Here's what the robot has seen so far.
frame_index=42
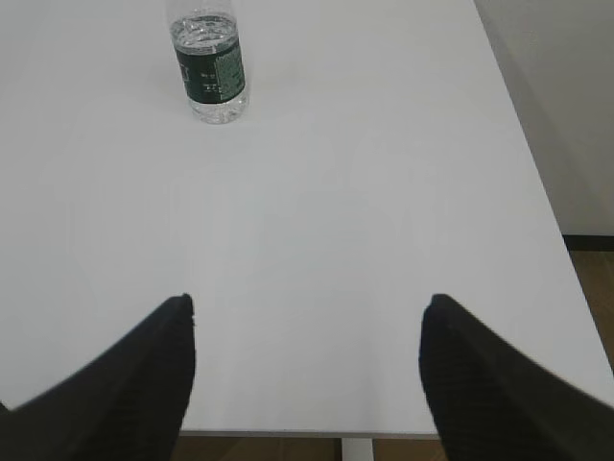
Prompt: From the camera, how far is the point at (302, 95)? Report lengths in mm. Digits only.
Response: 507

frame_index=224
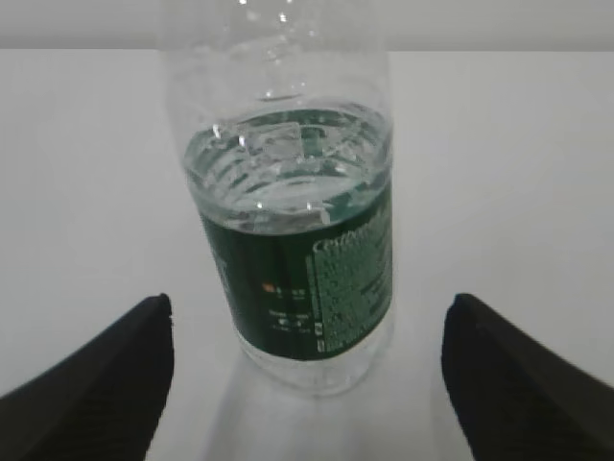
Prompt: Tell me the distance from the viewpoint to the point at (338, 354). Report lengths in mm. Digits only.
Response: 150

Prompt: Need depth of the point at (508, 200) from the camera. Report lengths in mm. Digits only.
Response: 241

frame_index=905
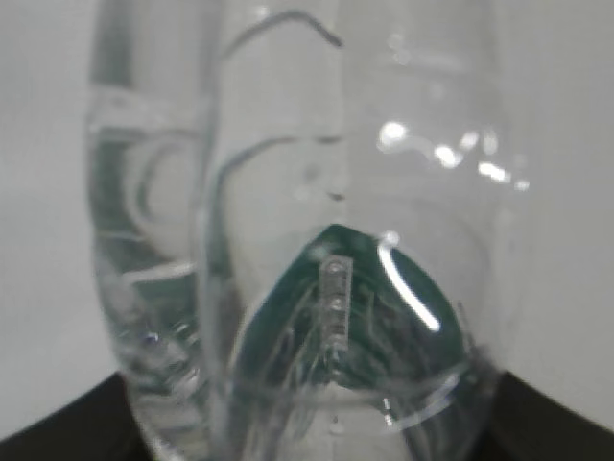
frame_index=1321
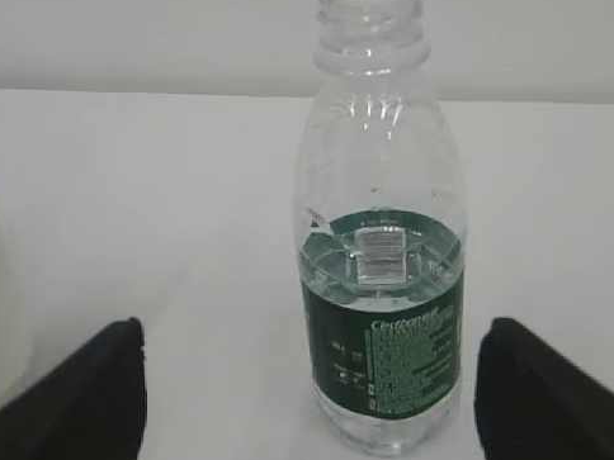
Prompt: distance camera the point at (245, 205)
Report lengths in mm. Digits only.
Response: 396

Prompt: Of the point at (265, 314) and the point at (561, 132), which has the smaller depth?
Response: point at (265, 314)

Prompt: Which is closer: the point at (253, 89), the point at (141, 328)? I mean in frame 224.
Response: point at (141, 328)

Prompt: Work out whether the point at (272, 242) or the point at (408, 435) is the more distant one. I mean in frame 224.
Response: point at (408, 435)

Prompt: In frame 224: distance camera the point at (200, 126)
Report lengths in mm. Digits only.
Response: 320

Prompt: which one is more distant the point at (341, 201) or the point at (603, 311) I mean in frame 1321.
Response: point at (603, 311)

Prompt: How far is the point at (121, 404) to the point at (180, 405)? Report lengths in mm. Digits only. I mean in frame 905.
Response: 15

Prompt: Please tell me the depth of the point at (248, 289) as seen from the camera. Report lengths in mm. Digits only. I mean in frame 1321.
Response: 335

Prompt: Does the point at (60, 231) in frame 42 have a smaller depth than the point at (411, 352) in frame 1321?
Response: no

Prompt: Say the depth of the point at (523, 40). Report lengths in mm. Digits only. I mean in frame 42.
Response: 739

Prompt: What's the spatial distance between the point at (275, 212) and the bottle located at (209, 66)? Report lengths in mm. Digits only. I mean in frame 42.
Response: 141

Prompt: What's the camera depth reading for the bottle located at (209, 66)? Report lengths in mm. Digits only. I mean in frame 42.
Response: 416

